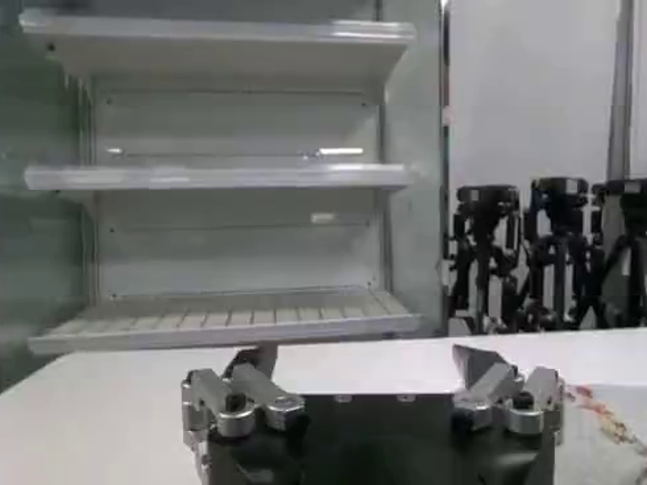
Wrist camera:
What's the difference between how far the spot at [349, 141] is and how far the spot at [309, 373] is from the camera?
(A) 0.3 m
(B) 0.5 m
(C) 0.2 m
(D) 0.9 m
(D)
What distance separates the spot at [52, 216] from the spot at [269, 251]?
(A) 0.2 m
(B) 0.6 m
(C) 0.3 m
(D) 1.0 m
(B)
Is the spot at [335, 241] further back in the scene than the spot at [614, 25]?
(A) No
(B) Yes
(A)
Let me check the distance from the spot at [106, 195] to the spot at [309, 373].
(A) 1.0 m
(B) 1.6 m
(A)
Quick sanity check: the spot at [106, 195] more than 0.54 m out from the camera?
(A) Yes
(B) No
(A)
